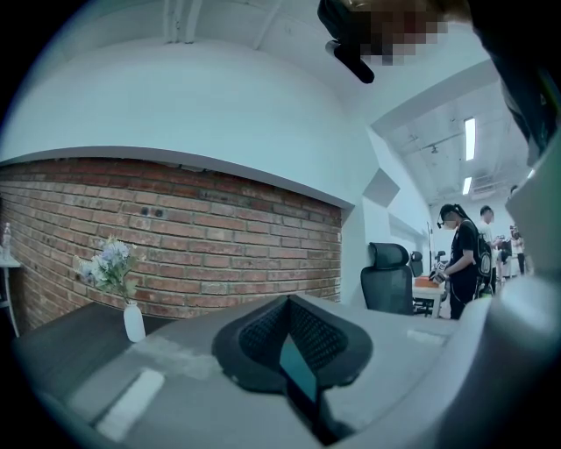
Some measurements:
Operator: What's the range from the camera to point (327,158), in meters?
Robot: About 0.753 meters.
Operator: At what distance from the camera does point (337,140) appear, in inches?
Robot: About 33.6 inches.
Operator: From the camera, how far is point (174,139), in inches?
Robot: About 15.1 inches.
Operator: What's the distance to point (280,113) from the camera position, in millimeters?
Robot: About 644 millimeters.
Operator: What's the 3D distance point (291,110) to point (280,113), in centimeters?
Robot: About 10.8 centimeters.
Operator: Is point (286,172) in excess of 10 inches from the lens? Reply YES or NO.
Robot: YES.
